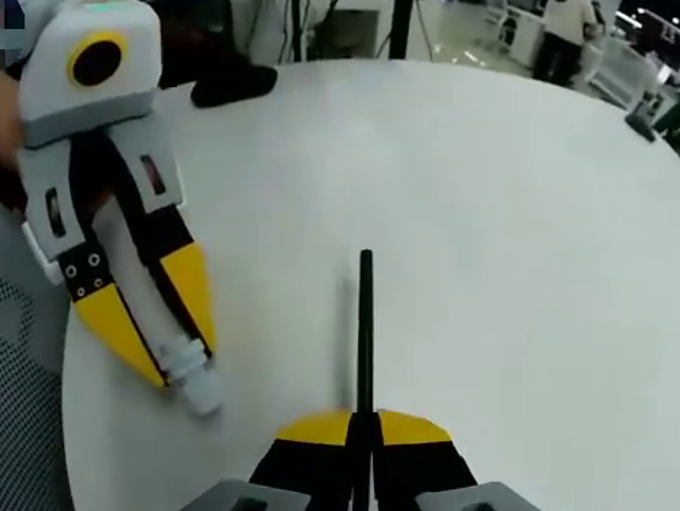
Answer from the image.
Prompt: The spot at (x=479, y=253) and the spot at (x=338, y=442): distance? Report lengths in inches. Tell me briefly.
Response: The spot at (x=338, y=442) lies at a distance from the spot at (x=479, y=253) of about 6.0in.

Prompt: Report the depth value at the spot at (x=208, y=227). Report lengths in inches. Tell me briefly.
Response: Seen from the camera, the spot at (x=208, y=227) lies at a depth of 7.5in.

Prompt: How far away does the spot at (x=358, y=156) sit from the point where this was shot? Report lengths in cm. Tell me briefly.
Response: From the lens, the spot at (x=358, y=156) is about 23.7cm away.

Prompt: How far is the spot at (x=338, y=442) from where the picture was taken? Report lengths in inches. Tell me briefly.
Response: From the lens, the spot at (x=338, y=442) is about 3.0in away.

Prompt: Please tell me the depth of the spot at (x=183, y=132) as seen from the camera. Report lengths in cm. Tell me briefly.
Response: The distance from the camera to the spot at (x=183, y=132) is 26.0cm.

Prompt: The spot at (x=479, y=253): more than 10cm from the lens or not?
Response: Yes

